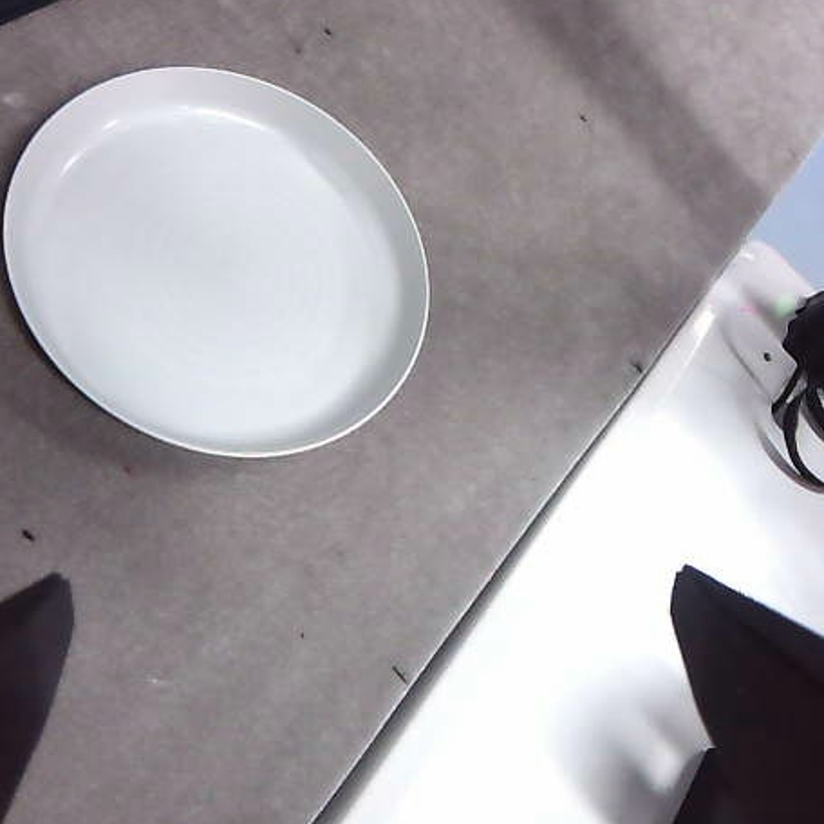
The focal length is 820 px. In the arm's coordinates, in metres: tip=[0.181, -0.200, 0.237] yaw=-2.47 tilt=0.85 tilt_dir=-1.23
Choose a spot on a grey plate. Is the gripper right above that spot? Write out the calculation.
Grey plate: pixel (217, 259)
Where the gripper would land: (176, 704)
Offset right in the picture ≈ -0.002 m
Offset up in the picture ≈ 0.188 m
Picture right, in the arm's axes = (cos(yaw), sin(yaw)) = (cos(-2.47), sin(-2.47)) = (-0.783, -0.622)
Picture up, in the arm's axes = (-sin(yaw), cos(yaw)) = (0.622, -0.783)
Move = offset right × picture right + offset up × picture up = -0.002 × (-0.783, -0.622) + 0.188 × (0.622, -0.783) = (0.119, -0.146) m
New position = tip + move = (0.181, -0.200) + (0.119, -0.146) = (0.300, -0.346) m
Distance to move = √(0.119² + (-0.146)²) = 0.188 m
Lined up (within 0.02 m)? 0.188 ≥ 0.02, so no
